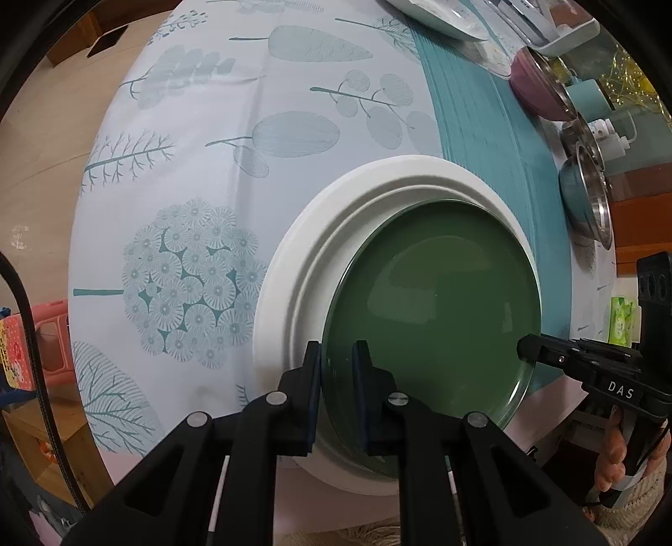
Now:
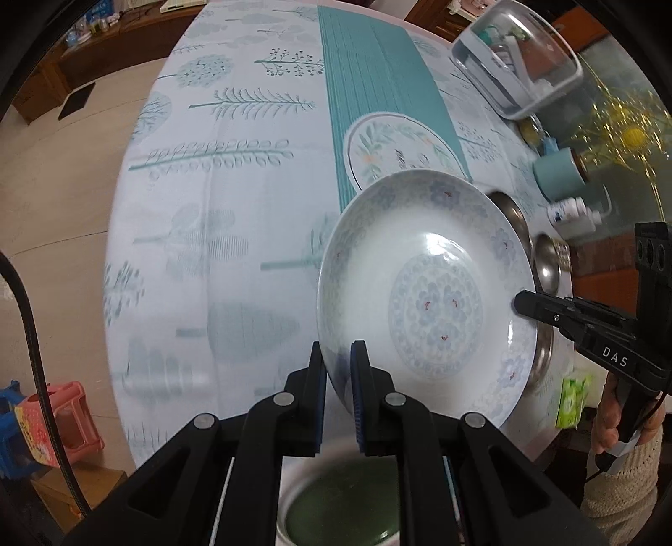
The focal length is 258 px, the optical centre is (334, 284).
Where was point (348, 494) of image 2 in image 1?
[445, 294]
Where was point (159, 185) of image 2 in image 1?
out of view
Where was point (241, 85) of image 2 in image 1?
out of view
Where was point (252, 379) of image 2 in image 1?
[315, 77]
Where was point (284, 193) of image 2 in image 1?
out of view
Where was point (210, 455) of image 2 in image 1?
on the gripper
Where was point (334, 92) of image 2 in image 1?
out of view
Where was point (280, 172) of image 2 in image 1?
out of view
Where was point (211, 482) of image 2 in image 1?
on the gripper
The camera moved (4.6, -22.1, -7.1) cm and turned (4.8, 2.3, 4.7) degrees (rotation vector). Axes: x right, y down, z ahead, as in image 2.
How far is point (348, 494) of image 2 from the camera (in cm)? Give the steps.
Same point in image 1: (445, 294)
Lens distortion: too large to triangulate
Depth ~ 21.6 cm
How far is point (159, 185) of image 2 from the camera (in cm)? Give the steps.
Same point in image 1: out of view, so can't triangulate
Depth ~ 20.9 cm
